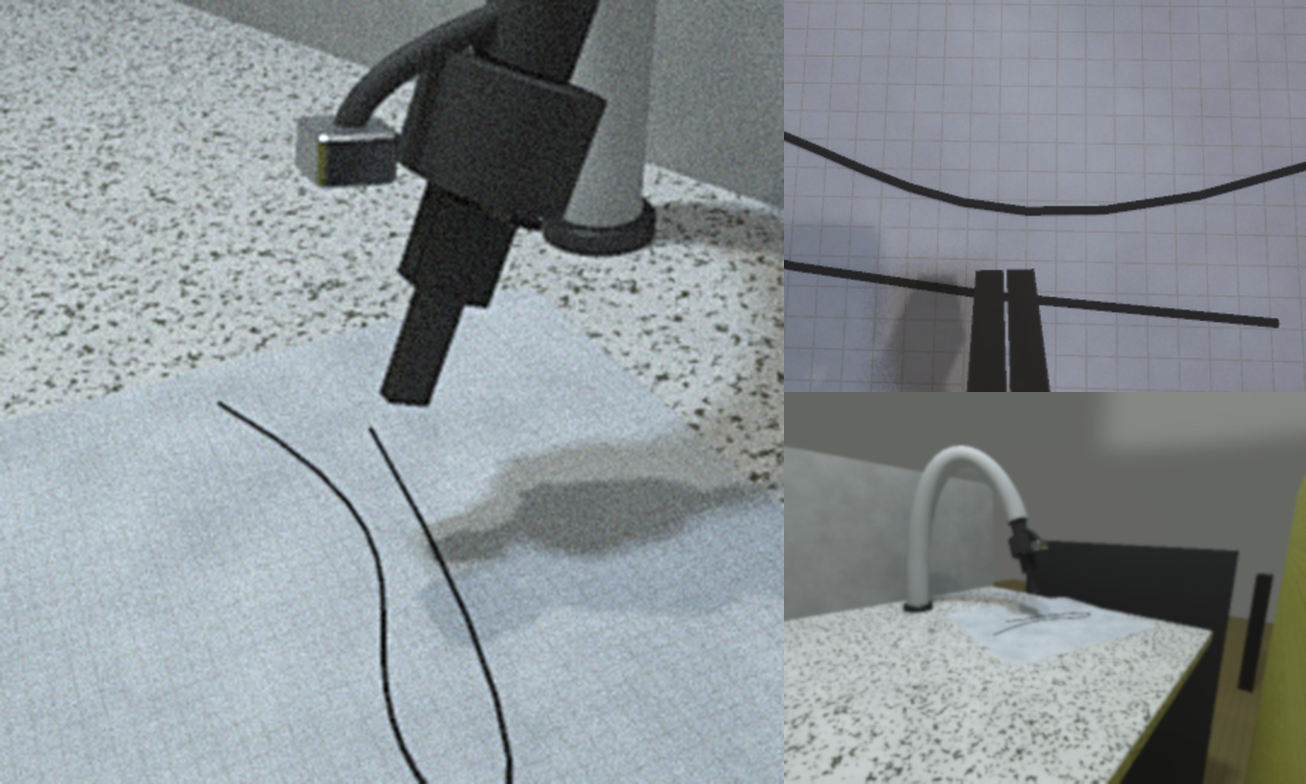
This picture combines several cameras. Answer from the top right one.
camera to the point at x=1058, y=121 distance pls
Answer in inches. A rough figure will do.
It's roughly 8 in from the lens.
camera to the point at x=1278, y=283 distance pls
Answer in inches. A rough figure will do.
It's roughly 8 in from the lens.
camera to the point at x=1237, y=3 distance pls
Answer in inches. A rough figure will do.
It's roughly 8 in from the lens.
